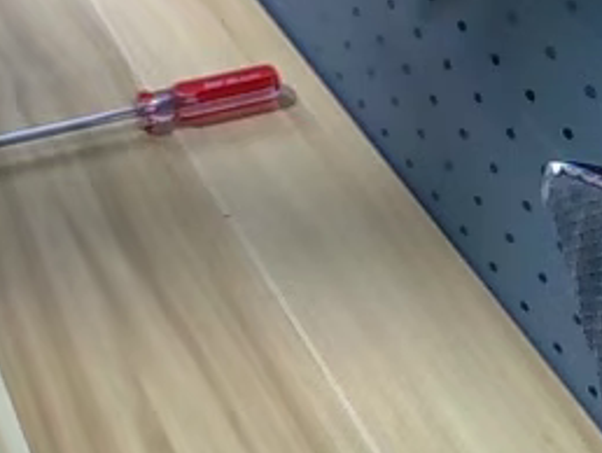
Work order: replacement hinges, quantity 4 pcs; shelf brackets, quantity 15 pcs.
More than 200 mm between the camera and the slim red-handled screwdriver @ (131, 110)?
Yep.

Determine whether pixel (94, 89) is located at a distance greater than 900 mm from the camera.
Nope.

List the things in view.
A red-handled screwdriver, a wooden surface, a perforated panel and part of a dark, textured object.

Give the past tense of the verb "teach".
Taught.

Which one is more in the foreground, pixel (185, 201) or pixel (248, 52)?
pixel (185, 201)

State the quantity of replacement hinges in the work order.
The work order lists 4 pcs of replacement hinges.

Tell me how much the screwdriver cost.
Can't tell from the photo.

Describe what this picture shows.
A screwdriver with a red, partly clear handle lies on a light wooden surface beside a grey-blue panel dotted with holes, with a dark, textured object partly in view at the right edge.

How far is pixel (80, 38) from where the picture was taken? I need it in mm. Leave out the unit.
549

